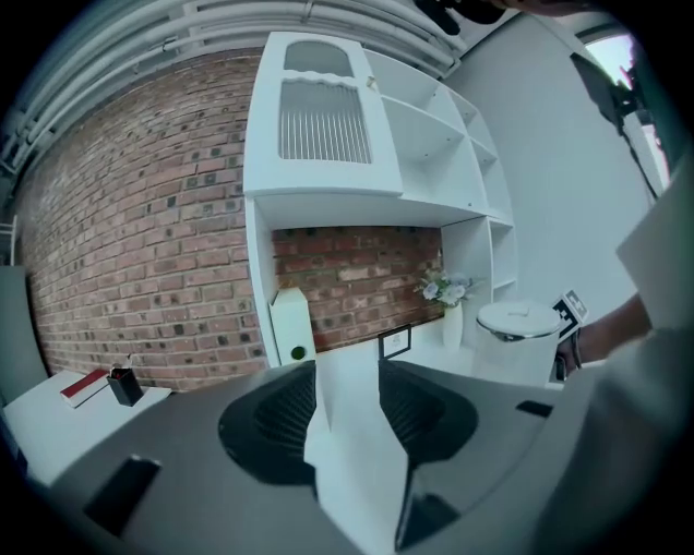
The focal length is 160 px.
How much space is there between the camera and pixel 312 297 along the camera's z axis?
614mm

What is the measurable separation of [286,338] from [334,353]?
360 millimetres

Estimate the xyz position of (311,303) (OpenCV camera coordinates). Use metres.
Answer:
(-0.135, 0.100, 0.614)

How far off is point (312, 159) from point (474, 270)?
663 mm

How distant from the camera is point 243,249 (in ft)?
1.732

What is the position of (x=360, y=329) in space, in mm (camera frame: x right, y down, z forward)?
(58, 225, 686)

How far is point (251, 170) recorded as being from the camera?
23.0 cm

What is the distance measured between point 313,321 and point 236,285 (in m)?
0.317

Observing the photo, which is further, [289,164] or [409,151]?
[409,151]

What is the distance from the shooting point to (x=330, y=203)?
1.128ft

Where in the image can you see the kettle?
(522, 330)

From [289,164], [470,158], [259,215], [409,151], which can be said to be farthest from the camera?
[409,151]

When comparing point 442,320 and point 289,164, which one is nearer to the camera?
point 289,164

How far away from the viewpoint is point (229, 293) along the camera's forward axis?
0.519 meters

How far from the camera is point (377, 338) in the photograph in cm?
63.3

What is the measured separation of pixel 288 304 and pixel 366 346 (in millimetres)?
444

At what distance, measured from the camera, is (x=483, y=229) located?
0.490 metres

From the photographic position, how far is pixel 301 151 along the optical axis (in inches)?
10.30
